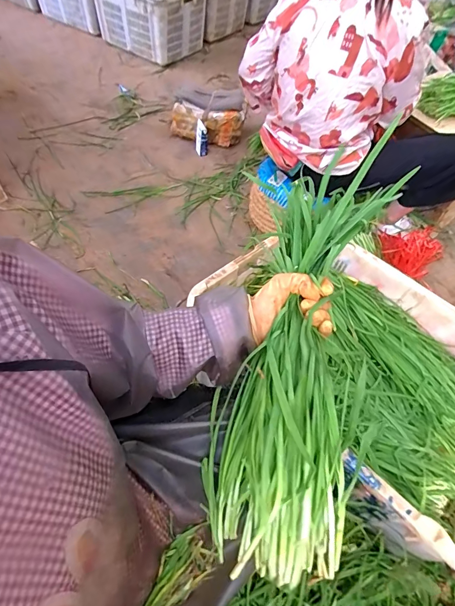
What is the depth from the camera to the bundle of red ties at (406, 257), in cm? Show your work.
Opposite edges: (381, 253), (442, 253)
Physical span across the line of sight ≈ 23.2 cm
Span in pixels = 442 - 381 = 61 px
Focal length ≈ 350 px
Distance from the camera = focal length × physical span / span in pixels = 350 × 23.2 / 61 = 133.1 cm
